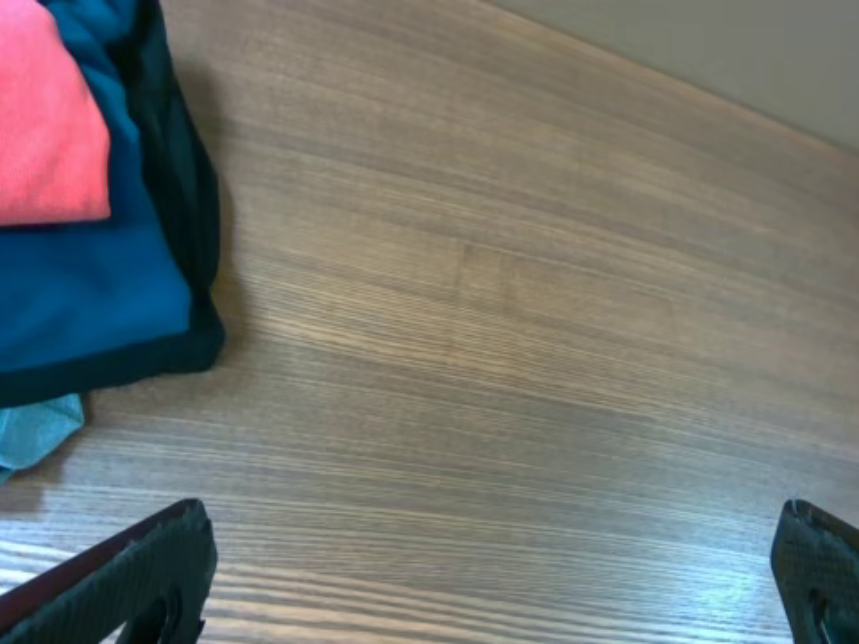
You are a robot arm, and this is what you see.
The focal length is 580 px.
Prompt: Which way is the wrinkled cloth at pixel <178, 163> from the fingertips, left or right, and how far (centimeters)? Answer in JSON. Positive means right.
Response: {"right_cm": -16.3}

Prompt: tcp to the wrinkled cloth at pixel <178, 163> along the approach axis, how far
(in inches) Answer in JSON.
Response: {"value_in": 9.0}

